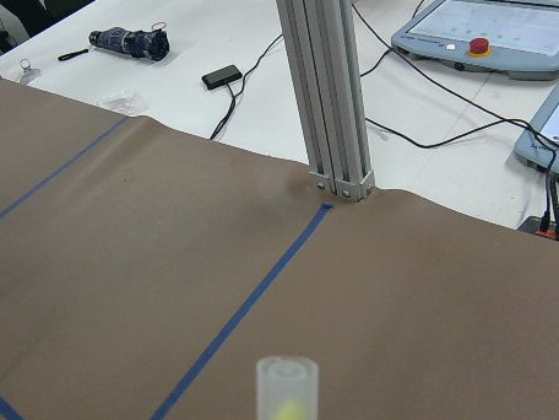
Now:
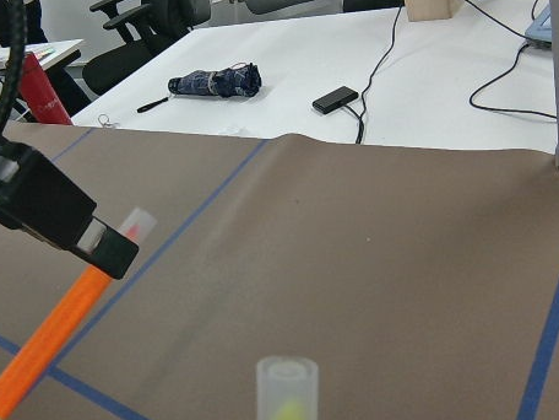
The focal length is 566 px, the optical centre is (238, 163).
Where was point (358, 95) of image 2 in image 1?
[241, 75]
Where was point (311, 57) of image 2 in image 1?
[221, 27]
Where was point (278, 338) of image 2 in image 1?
[62, 295]
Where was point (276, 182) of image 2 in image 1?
[117, 160]
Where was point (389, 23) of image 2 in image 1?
hidden
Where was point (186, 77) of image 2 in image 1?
[105, 33]
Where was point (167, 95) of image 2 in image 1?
[87, 46]
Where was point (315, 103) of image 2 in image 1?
[204, 78]
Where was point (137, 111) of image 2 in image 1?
[58, 59]
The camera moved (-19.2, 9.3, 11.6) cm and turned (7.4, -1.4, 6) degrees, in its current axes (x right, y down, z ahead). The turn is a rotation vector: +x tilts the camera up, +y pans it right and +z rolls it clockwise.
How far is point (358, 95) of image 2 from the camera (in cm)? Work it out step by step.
Same point in image 1: (241, 75)
Lens distortion: small
Corrected for the turn = (241, 75) rotated by (-7.4, 1.4, -6) degrees = (249, 148)
Shift in x = 249 − 358 = -109 px
Pixels from centre = 249 − 238 = 11 px
Depth = (focal length × move right − pixels from centre × move ahead) / shift = (566 × (-19.2) − 11 × 11.6) / (-109) = (-10867.2 − 127.6) / (-109) = -10994.8 / (-109) = 100.9 cm
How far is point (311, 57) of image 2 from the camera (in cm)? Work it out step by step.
Same point in image 1: (221, 27)
Lens distortion: small
Corrected for the turn = (221, 27) rotated by (-7.4, 1.4, -6) degrees = (225, 104)
Shift in x = 225 − 311 = -86 px
Pixels from centre = 225 − 238 = -13 px
Depth = (focal length × move right − pixels from centre × move ahead) / shift = (566 × (-19.2) − (-13) × 11.6) / (-86) = (-10867.2 − (-150.8)) / (-86) = -10716.4 / (-86) = 124.6 cm
